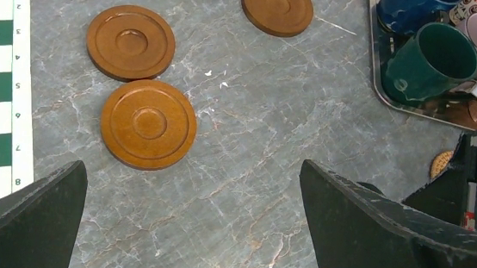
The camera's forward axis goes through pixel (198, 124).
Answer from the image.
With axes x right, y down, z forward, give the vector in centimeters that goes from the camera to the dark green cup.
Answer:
(33.6, -9.7, 51.0)
